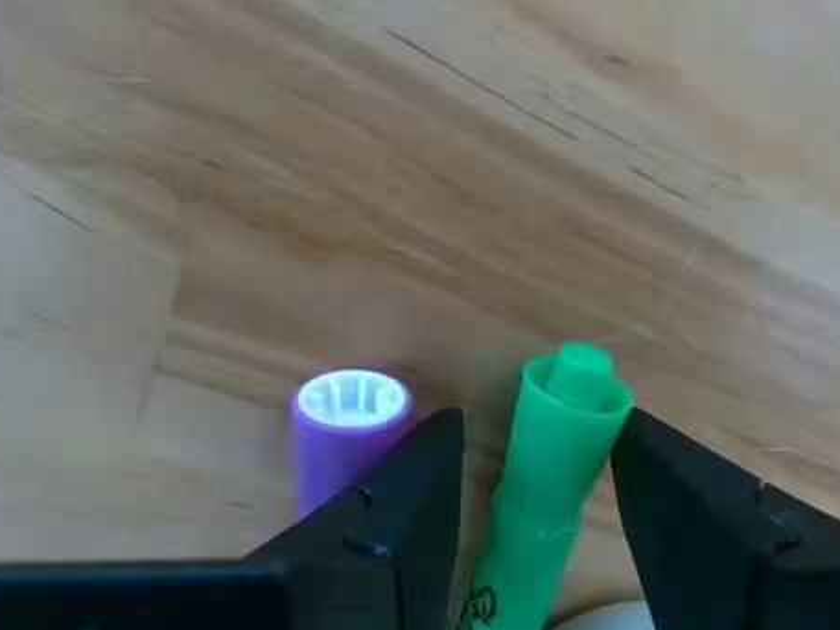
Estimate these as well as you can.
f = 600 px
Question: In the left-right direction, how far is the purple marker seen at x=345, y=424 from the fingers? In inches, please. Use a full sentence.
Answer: The left/right gap between the gripper fingers and the purple marker seen at x=345, y=424 measures 1.3 in left.

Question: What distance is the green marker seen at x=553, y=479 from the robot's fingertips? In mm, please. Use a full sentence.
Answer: The green marker seen at x=553, y=479 sits 11 mm from the gripper's fingertips.

